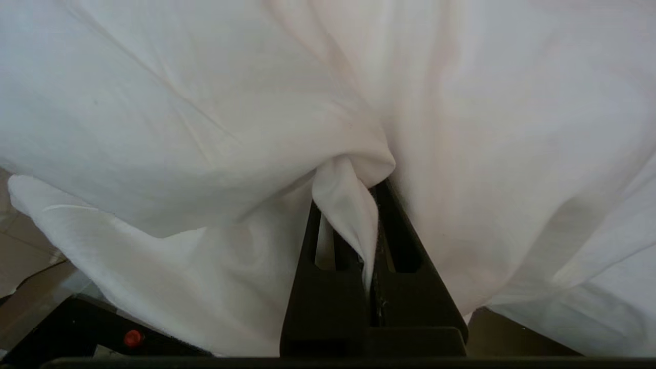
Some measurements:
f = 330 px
depth reading for point (x=28, y=290): 589 mm
